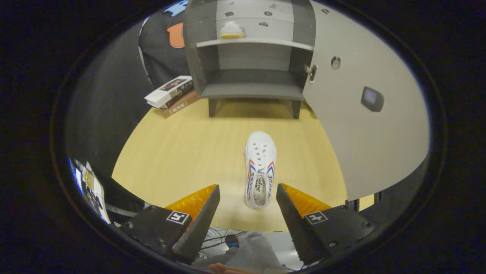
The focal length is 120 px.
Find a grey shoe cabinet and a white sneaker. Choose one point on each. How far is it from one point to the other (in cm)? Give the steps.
Grey shoe cabinet: pixel (248, 57), depth ~ 48.6 cm
White sneaker: pixel (259, 167), depth ~ 28.4 cm
Gap across the image ~ 54.9 cm
Depth gap = 48.6 - 28.4 = 20.2 cm
Distance = sqrt(gap across the image**2 + depth gap**2) = sqrt(54.9**2 + 20.2**2) = 58.5 cm
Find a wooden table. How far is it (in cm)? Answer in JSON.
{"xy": [182, 152], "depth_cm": 36.4}
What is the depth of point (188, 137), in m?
0.412
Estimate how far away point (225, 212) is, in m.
0.242
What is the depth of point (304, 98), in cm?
37.3
